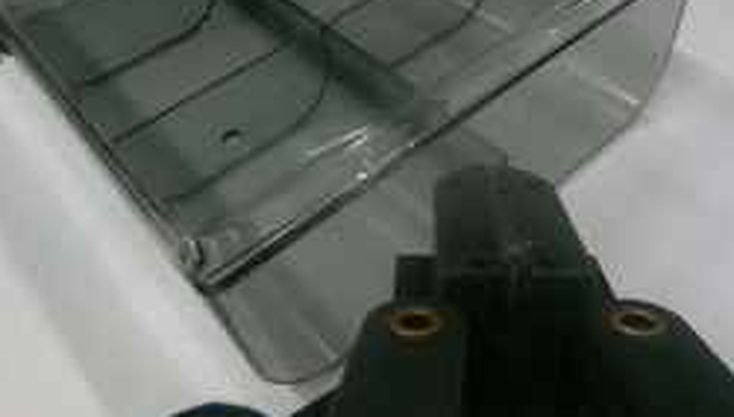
What's the camera depth reading for the surface at (397,33), in cm?
About 19.2 cm.
Checking: how far is the surface at (729,107) from my camera right now, in cm?
About 15.9 cm.
The surface at (280,92): less than 9 cm from camera? Write 1 for yes and 0 for no.
0
